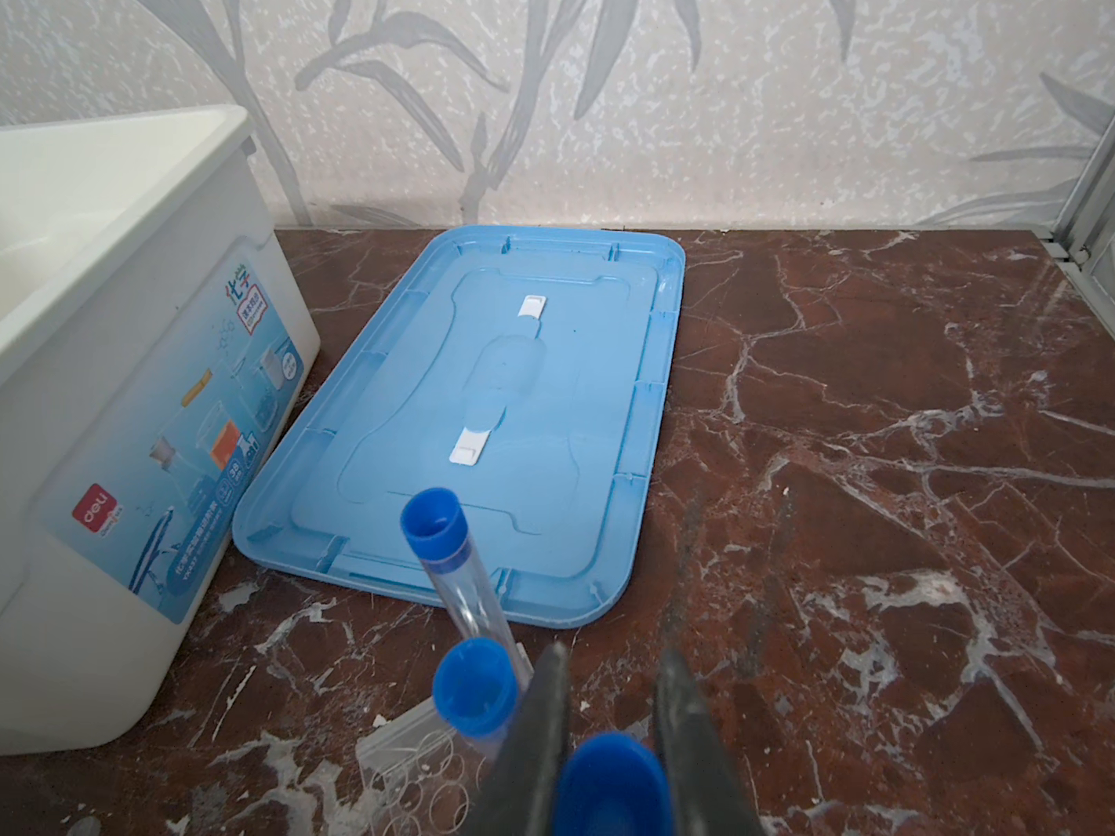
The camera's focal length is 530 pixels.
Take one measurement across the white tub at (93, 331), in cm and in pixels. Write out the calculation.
Real size ~ 34.2 cm
Edge pixels: (95, 121), (95, 743)
Size in pixels = 743 - 121 = 622 px
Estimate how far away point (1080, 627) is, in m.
0.26
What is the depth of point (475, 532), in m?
0.31
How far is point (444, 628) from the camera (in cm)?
28.3
